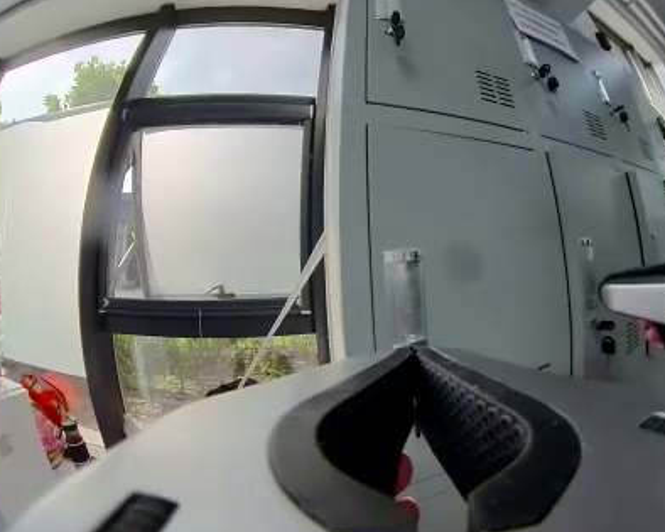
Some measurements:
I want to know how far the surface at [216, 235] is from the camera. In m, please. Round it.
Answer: About 1.07 m.
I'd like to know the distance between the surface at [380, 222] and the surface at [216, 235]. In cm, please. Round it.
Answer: About 97 cm.
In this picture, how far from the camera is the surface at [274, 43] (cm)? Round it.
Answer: About 105 cm.
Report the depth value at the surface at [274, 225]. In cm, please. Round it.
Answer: About 106 cm.
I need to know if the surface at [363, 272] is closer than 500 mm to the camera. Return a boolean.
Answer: True
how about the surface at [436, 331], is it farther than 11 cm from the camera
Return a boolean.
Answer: True
